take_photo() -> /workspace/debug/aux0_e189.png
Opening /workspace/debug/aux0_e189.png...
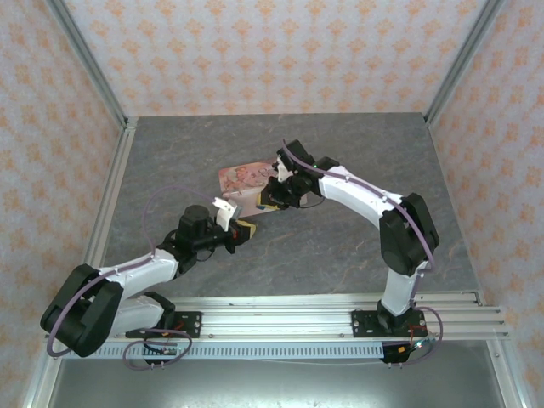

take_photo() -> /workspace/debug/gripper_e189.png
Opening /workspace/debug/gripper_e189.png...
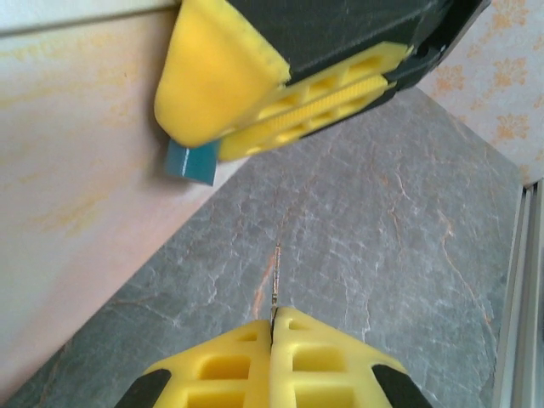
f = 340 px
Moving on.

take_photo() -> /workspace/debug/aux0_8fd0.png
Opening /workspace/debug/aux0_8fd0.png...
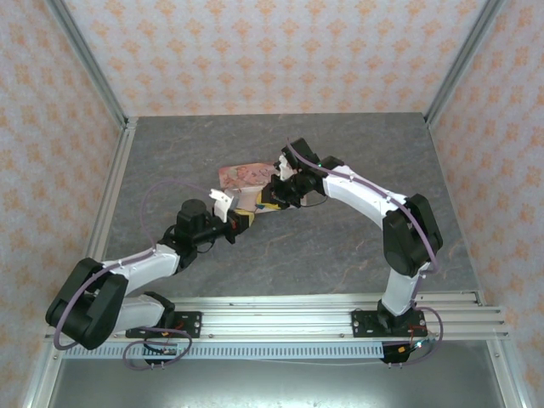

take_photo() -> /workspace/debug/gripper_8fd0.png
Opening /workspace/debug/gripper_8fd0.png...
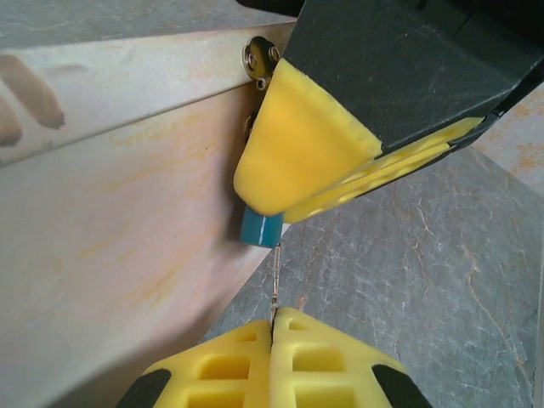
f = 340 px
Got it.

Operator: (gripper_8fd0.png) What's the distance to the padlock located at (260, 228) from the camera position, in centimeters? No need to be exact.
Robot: Maybe 10 cm.
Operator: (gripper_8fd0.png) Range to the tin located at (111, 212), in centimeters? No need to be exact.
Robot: It's roughly 7 cm from the lens.
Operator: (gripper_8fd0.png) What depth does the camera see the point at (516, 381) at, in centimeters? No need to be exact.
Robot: That's 28 cm.
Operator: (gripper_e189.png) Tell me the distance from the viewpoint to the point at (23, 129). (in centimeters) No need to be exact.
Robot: Somewhere near 7 cm.
